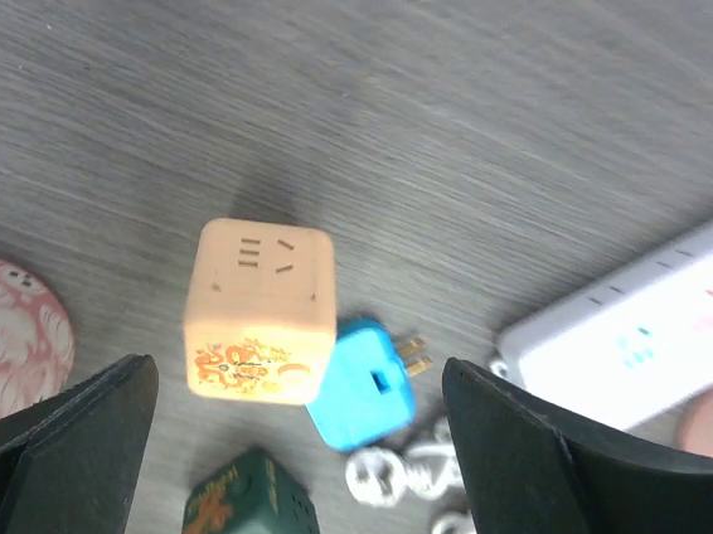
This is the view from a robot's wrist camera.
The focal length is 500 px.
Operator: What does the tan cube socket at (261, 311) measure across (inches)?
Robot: 2.1 inches.
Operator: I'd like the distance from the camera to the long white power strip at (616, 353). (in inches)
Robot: 10.4 inches.
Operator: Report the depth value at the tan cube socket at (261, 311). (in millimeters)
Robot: 176 millimeters.
